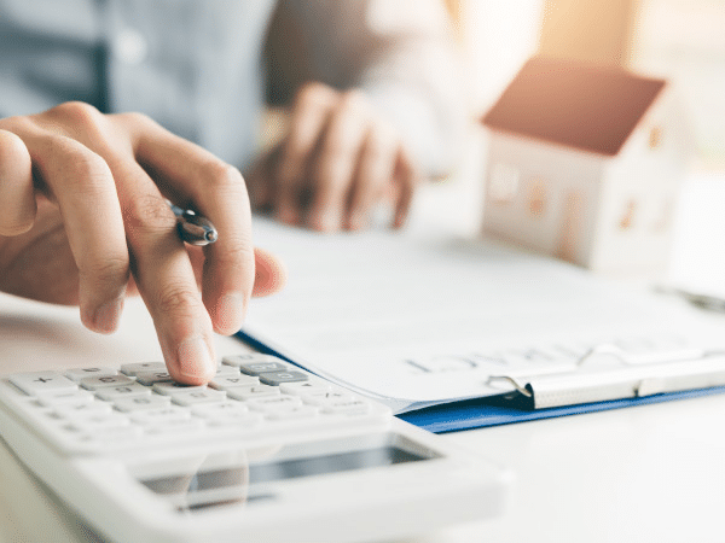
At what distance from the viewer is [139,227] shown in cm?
44

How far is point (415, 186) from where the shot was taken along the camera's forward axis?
3.00 ft

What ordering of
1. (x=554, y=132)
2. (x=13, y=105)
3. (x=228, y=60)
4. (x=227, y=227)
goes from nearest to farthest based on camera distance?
(x=227, y=227) < (x=554, y=132) < (x=13, y=105) < (x=228, y=60)

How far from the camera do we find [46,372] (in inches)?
14.8

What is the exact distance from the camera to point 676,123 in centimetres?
76

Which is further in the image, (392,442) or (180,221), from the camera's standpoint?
(180,221)

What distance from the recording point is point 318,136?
924 mm

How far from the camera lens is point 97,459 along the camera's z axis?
29 centimetres

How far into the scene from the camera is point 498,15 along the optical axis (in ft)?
7.79

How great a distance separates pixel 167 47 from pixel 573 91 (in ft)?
2.04

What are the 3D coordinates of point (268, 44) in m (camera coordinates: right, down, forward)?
(-0.17, -0.41, 1.51)

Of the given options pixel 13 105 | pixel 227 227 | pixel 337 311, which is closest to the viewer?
pixel 227 227

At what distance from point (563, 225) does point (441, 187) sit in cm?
48

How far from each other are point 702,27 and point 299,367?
586 centimetres

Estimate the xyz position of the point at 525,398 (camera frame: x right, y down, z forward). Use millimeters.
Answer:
(83, 65, 426)

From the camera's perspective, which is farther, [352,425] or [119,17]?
[119,17]

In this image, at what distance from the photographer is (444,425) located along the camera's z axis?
0.40m

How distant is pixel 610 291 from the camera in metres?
0.68

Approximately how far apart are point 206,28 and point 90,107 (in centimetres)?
73

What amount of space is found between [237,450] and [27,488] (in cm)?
8

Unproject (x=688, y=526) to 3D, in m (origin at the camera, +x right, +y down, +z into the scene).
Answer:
(0.12, 0.10, 0.32)

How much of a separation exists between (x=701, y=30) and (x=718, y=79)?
14.5 inches
